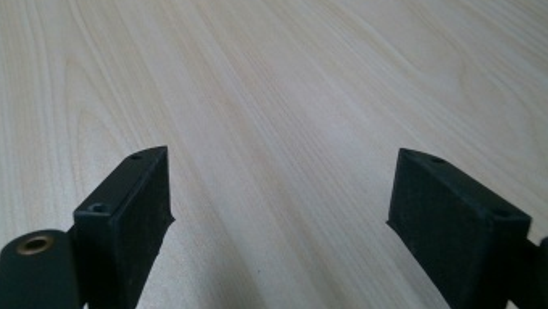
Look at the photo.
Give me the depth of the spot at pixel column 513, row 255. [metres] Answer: The spot at pixel column 513, row 255 appears at a camera distance of 0.070 m.
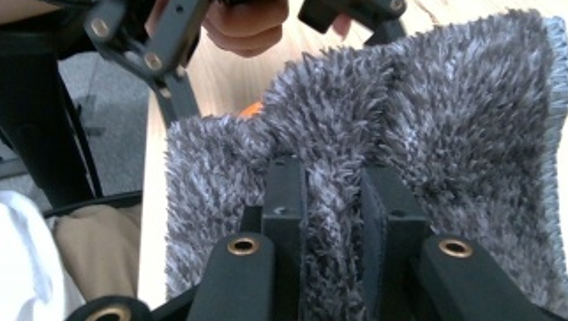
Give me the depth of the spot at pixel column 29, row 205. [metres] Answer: The spot at pixel column 29, row 205 appears at a camera distance of 0.341 m.
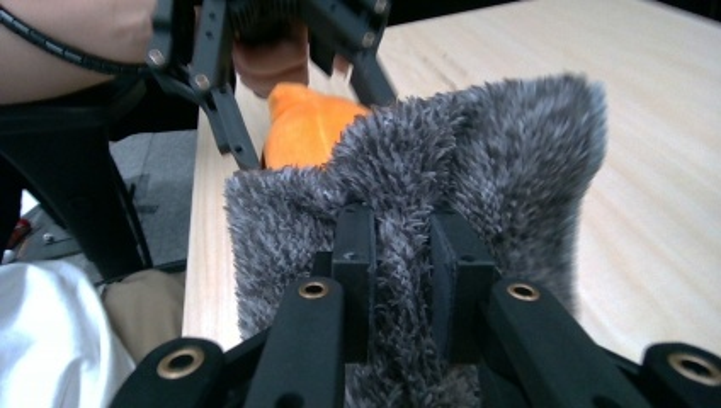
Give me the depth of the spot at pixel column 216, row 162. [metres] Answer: The spot at pixel column 216, row 162 appears at a camera distance of 0.331 m.
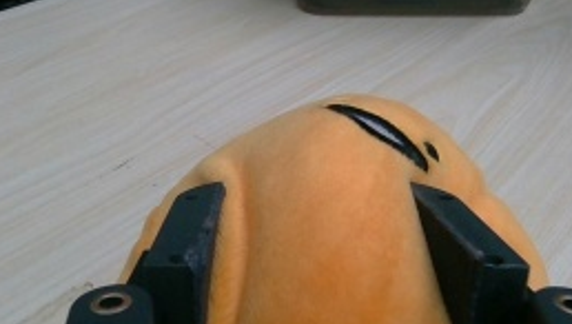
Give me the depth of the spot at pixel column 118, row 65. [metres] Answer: The spot at pixel column 118, row 65 appears at a camera distance of 0.346 m.
